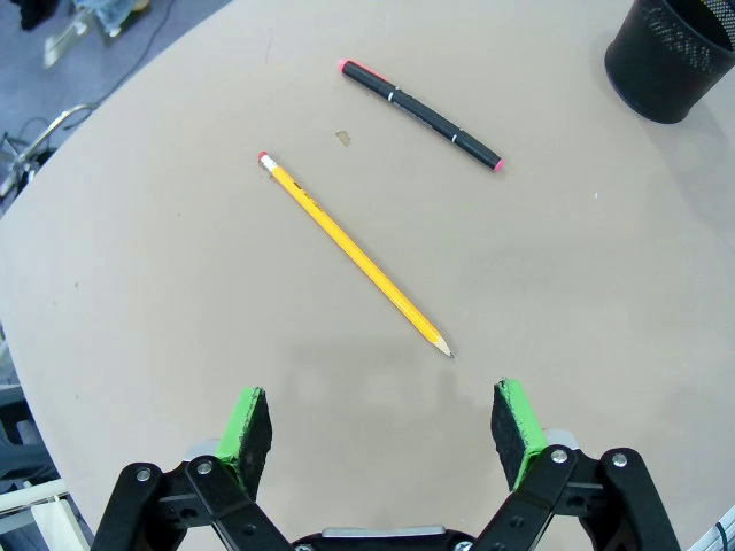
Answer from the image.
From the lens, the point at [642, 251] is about 23 cm away.
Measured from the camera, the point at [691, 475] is 20 cm away.
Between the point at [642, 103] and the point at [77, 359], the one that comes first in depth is the point at [642, 103].
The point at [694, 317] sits 22 cm from the camera.
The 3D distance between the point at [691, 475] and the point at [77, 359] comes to 48 cm.
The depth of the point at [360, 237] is 26 cm.
